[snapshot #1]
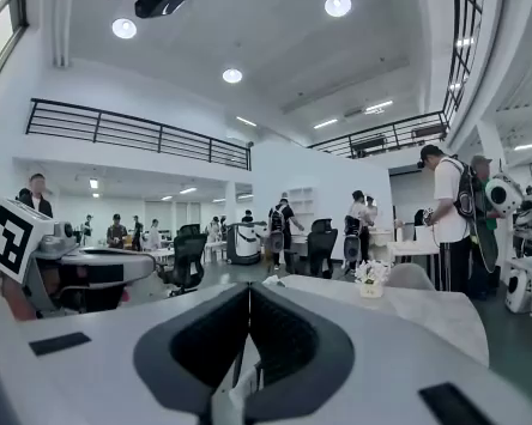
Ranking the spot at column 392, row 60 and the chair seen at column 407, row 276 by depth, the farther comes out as the spot at column 392, row 60.
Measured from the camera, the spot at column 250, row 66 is 15.0 feet away.
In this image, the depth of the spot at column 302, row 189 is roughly 15.0 feet.
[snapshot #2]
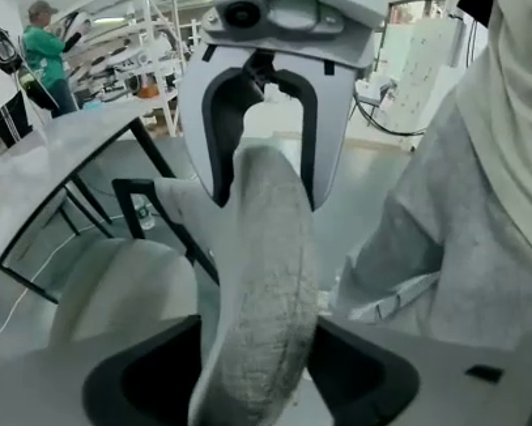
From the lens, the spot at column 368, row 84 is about 9.6 feet away.
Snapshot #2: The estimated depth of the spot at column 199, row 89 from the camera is 0.4 feet.
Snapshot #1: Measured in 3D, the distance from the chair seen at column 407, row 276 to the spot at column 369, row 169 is 10.3 feet.
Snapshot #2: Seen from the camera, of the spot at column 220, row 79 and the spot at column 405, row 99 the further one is the spot at column 405, row 99.
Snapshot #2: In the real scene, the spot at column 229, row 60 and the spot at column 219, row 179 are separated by 0.3 feet, point to point.
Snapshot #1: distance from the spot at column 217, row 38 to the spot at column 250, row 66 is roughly 4.7 feet
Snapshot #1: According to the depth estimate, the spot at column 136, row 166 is 10.9 feet from the camera.
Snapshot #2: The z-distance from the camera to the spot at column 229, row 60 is 0.4 feet.
